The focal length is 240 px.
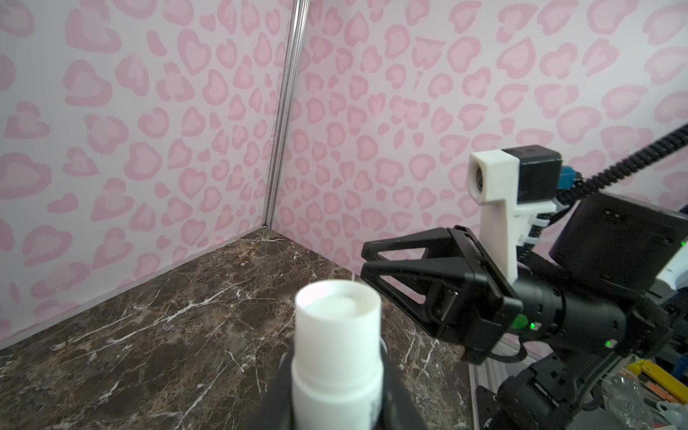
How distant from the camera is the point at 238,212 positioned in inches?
30.67

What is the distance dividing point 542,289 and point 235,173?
0.713 m

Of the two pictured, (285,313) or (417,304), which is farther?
(285,313)

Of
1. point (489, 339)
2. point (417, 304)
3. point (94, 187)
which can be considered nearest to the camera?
point (489, 339)

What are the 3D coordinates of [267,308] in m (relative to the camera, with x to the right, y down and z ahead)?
(-0.156, 0.202, 0.556)

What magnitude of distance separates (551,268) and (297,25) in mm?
794

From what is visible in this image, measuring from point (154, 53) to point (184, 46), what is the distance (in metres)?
0.062

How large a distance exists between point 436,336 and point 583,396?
1.085ft

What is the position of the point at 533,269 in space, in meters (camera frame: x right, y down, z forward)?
(0.166, 0.043, 0.201)

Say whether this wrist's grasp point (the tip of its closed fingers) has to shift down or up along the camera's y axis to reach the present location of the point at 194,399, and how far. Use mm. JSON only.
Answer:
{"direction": "down", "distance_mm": 214}

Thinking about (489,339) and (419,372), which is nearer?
(489,339)

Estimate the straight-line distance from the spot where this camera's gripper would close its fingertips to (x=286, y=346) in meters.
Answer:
0.448

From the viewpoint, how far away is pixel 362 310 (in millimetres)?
63

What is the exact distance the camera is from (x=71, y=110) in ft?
1.217

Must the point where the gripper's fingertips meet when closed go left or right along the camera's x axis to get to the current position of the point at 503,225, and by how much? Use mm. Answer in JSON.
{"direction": "right", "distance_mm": 120}

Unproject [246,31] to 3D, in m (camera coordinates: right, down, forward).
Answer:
(-0.215, -0.418, 0.589)

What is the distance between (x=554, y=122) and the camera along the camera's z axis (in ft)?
1.782

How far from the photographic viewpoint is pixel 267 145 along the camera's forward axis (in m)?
0.788

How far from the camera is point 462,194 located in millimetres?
653

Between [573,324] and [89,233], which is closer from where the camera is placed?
[573,324]

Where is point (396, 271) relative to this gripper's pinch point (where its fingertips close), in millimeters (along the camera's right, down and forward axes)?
(51, -8, 103)

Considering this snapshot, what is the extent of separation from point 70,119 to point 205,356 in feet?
1.370

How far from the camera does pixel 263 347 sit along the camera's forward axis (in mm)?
470

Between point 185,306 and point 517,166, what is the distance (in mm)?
592

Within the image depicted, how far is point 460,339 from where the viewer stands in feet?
0.614

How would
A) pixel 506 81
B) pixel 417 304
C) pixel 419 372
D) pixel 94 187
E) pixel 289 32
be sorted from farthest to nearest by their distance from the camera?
pixel 289 32
pixel 506 81
pixel 419 372
pixel 94 187
pixel 417 304

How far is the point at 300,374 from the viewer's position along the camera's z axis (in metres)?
0.061
